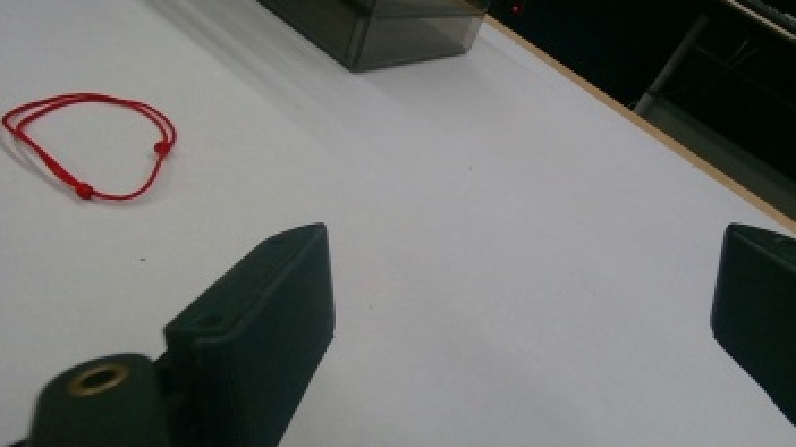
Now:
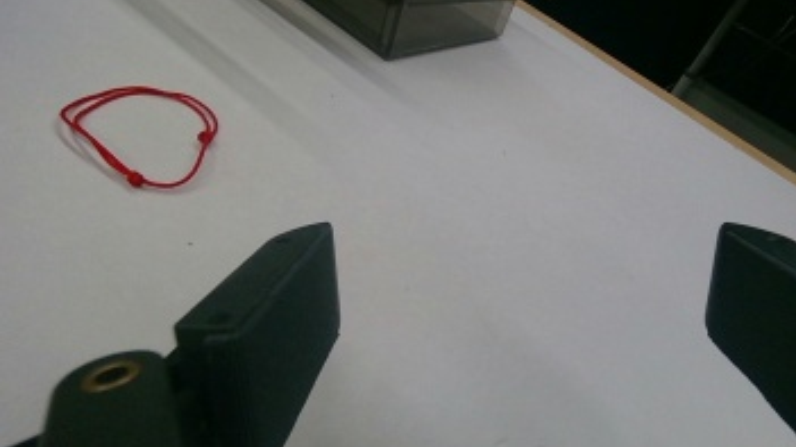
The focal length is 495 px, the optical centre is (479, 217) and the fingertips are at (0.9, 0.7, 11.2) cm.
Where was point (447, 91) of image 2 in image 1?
[415, 105]
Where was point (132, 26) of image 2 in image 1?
[84, 29]
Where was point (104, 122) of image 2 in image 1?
[50, 130]
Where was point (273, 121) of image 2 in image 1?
[234, 132]
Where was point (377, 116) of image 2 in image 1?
[343, 129]
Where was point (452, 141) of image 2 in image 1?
[418, 155]
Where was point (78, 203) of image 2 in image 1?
[19, 216]
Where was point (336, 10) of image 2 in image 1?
[303, 21]
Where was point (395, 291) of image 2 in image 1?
[359, 308]
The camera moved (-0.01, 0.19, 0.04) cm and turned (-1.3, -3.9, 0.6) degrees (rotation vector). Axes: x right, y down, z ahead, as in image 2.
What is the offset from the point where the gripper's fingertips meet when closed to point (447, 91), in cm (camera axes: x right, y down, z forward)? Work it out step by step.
Same point in image 1: (415, 105)
Lens distortion: small
Corrected for the turn = (415, 105) rotated by (1.3, 3.9, -0.6) degrees = (448, 94)
Shift in y = 94 - 91 = 3 px, too small to triangulate
Depth ≈ 29.8 cm
Right of the camera = (x - centre x) * depth / focal length = (447 - 479) * 29.8 / 495 = -1.9 cm
Down from the camera = (y - centre y) * depth / focal length = (91 - 217) * 29.8 / 495 = -7.6 cm
From the fingertips = (right, down, depth) - fingertips = (-1.9, -7.6, 29.8) - (0.9, 0.7, 11.2) = (-2.8, -8.3, 18.6) cm
Would the fingertips close on that exact spot? no
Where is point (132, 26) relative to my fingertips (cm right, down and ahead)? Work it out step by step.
Same point in image 1: (84, 29)
Lens distortion: small
Corrected for the turn = (84, 29) rotated by (1.3, 3.9, -0.6) degrees = (131, 30)
Shift in y = 30 - 26 = 4 px, too small to triangulate
Depth ≈ 23.2 cm
Right of the camera ≈ -16.5 cm
Down from the camera ≈ -9.1 cm
From the fingertips = (right, down, depth) - fingertips = (-16.5, -9.1, 23.2) - (0.9, 0.7, 11.2) = (-17.4, -9.8, 12.0) cm
Would the fingertips close on that exact spot? no
